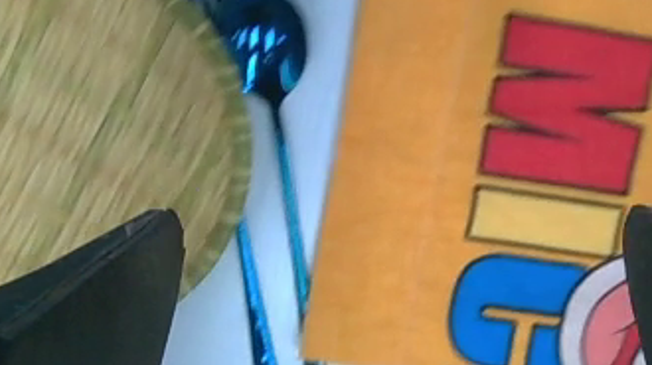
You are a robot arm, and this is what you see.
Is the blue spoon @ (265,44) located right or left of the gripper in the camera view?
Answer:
Left.
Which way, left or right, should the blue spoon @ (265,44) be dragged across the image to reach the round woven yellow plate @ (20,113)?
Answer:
Left.
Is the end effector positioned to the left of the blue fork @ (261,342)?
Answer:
No.
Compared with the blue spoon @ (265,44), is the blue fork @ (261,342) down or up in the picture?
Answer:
Down.
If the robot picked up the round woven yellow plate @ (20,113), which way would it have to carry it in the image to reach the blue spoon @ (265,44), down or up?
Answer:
Up.
